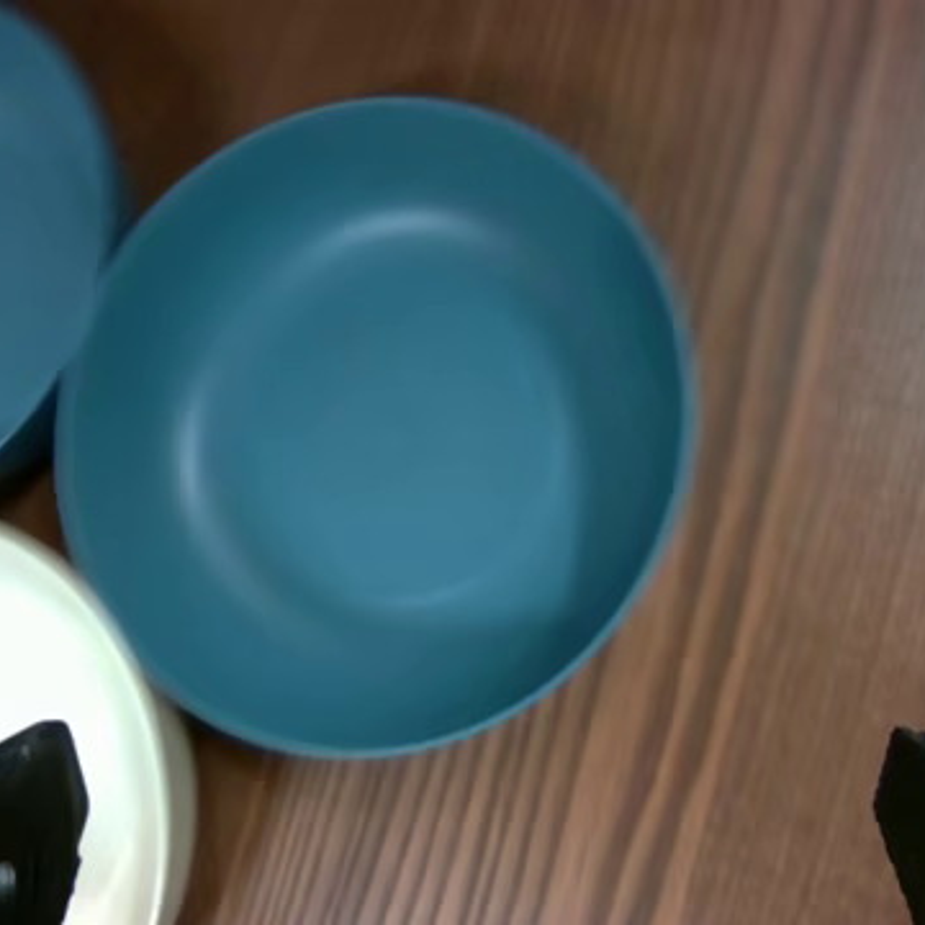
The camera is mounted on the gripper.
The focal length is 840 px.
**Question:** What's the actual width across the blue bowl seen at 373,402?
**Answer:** ~19.9 cm.

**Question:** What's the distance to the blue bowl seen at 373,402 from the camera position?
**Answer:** ~29.5 cm.

